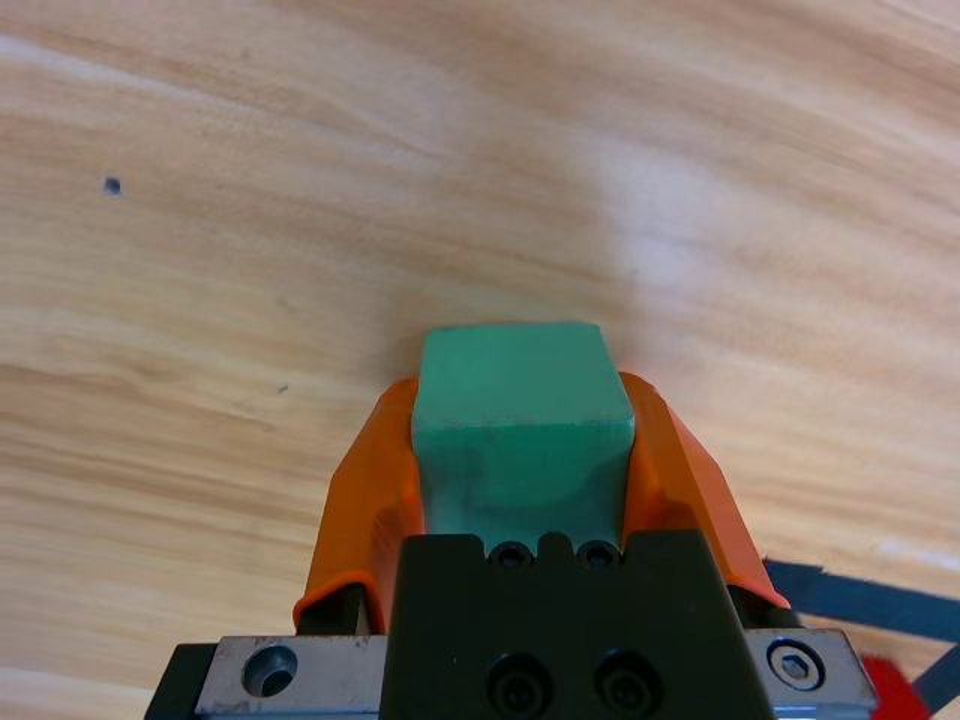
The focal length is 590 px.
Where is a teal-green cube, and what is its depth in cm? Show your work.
Pixel: (525, 411)
Edges: (413, 439), (633, 433)
Size in pixels = √((633 − 413)² + (439 − 433)²) = 220 px
Physical size ≈ 4.1 cm
Distance = focal length × physical size ÷ size in pixels = 590 × 4.1 ÷ 220 = 11.0 cm
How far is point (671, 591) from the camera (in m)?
0.072
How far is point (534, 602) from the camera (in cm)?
7.1
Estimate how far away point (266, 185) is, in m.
0.126
